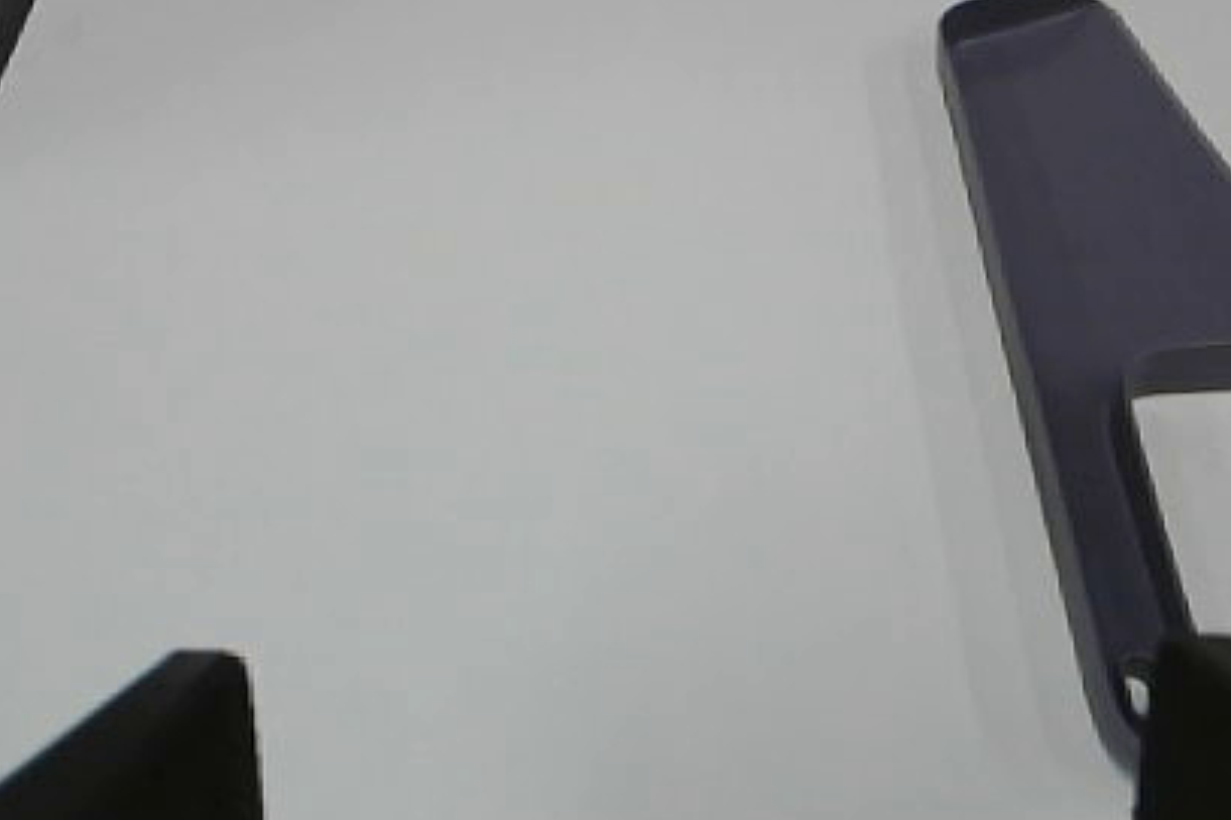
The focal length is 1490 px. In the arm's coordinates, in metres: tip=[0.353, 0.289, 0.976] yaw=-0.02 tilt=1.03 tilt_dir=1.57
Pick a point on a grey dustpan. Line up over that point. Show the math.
Grey dustpan: pixel (1120, 304)
Spot straight below the gripper: below the image
Gap right in the image ≈ 0.141 m
Gap up in the image ≈ 0.274 m
Image right, in the arm's axes = (cos(yaw), sin(yaw)) = (cos(-0.02), sin(-0.02)) = (1.000, -0.020)
Image up, in the arm's axes = (-sin(yaw), cos(yaw)) = (0.020, 1.000)
Move = gap right * image right + gap up * image up = 0.141 * (1.000, -0.020) + 0.274 * (0.020, 1.000) = (0.146, 0.271) m
Goal = tip + move = (0.353, 0.289) + (0.146, 0.271) = (0.499, 0.560) m
Length of the move = sqrt(0.146^2 + 0.271^2) = 0.308 m
Lined up before moving (within 0.02 m)? 0.308 >= 0.02, so no
